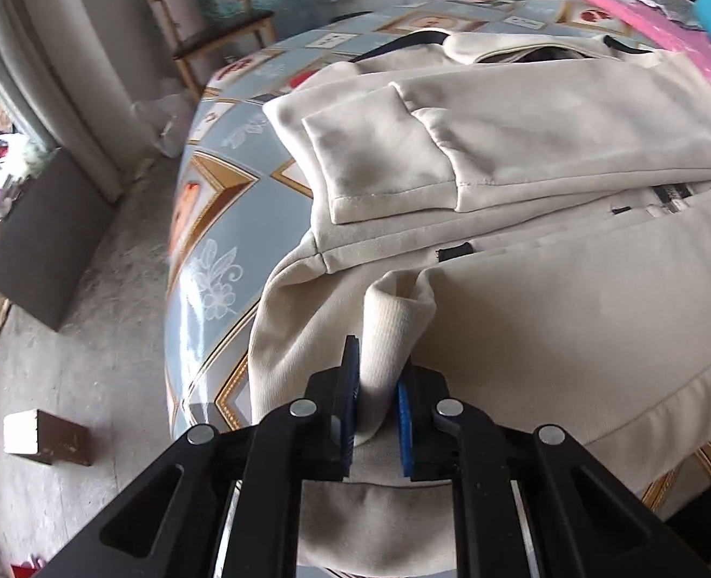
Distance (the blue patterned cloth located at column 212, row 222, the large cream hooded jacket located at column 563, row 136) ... 24.4 cm
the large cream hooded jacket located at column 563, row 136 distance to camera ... 17.3 cm
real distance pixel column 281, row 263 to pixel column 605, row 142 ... 22.1 cm
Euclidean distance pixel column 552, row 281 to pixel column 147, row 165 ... 161.3 cm
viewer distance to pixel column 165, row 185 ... 109.8 cm
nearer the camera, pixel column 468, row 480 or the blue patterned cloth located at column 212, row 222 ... pixel column 468, row 480
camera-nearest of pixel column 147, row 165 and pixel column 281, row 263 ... pixel column 281, row 263
